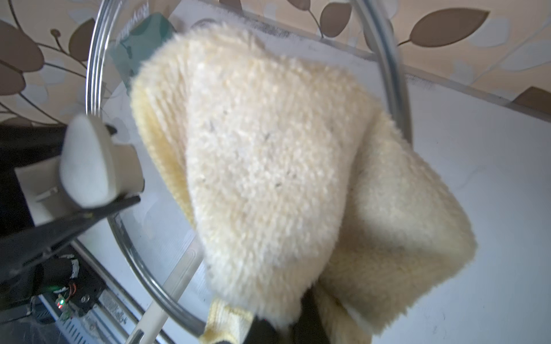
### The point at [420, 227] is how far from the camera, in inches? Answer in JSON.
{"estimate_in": 3.0}

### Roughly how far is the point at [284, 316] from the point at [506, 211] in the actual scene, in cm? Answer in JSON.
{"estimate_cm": 48.7}

